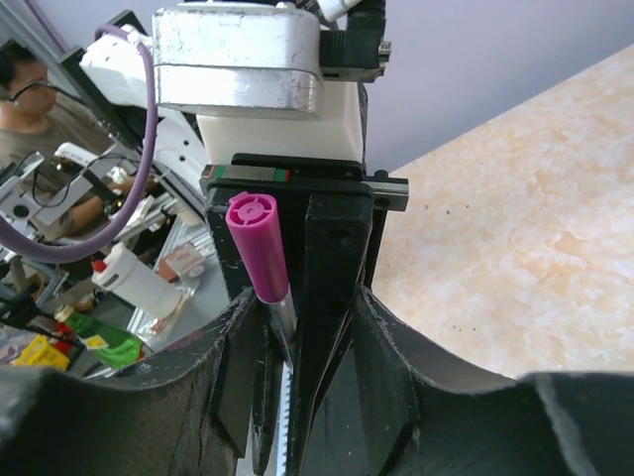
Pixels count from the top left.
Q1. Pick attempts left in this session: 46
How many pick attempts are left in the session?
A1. 46 pick attempts

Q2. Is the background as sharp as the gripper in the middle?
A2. No, the background is blurrier.

Q3. is the magenta cap at <256, 249> more distant from the lens than the spot at <135, 97>
True or false?
A3. False.

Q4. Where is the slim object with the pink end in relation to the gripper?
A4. It is between the black fingers of the gripper.

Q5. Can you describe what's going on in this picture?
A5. A robot gripper with black fingers is holding a slim object with a bright pink end above a work surface. A pale, mottled surface fills the right side, and the left side shows a cluttered area with bottles and equipment. A person wearing glasses is partly visible at the upper left.

